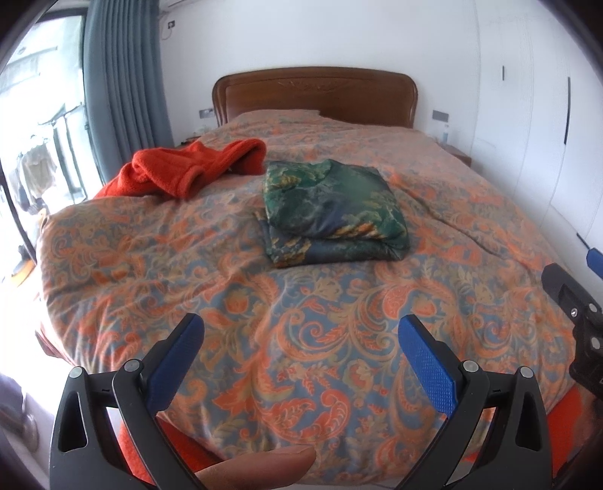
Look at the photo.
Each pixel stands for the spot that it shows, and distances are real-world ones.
The distance separating the point at (178, 119) and the point at (137, 155) is roughly 68.5 inches.
The distance between the lens and the point at (135, 326) is 9.3 inches.
A straight line from the point at (135, 326) to the point at (314, 158) would be 29.0 inches long.
The range from the camera to the point at (137, 155) is 20.9 inches.
Seen from the camera, of the point at (178, 119) and the point at (314, 158) the further one is the point at (178, 119).
The distance between the camera and the point at (361, 405) comes out to 7.6 inches.
The range from the camera to the point at (234, 194) is 20.6 inches.
The distance between the camera and the point at (276, 64) comes out to 57.7 inches.
